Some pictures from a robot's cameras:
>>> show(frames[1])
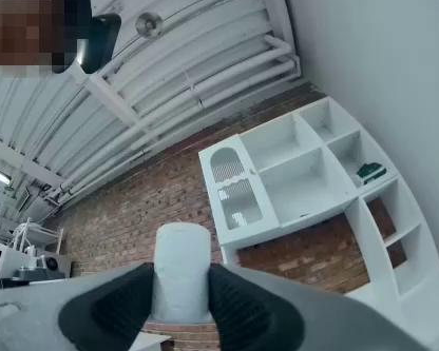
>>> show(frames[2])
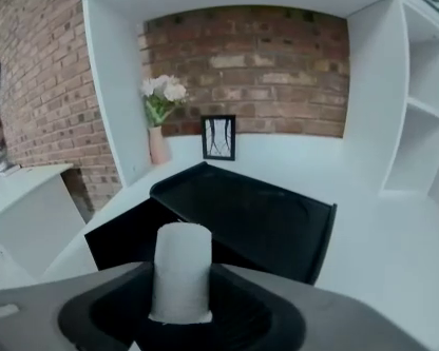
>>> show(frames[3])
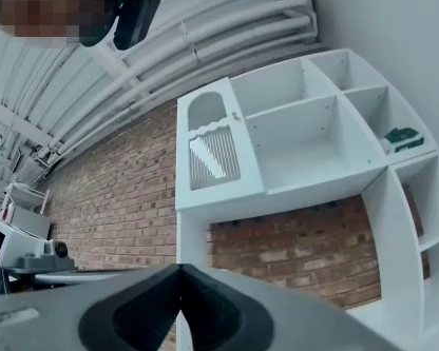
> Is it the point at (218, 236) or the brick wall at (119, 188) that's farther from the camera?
brick wall at (119, 188)
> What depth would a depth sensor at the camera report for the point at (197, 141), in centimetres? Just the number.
67
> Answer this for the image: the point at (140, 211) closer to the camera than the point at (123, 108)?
Yes.
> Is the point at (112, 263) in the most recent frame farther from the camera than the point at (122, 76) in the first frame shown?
No.
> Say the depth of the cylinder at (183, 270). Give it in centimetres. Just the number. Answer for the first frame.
10
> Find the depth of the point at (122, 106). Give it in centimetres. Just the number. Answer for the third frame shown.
149
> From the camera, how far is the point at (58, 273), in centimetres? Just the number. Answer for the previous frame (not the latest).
14
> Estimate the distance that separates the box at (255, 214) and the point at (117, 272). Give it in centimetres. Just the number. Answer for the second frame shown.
17
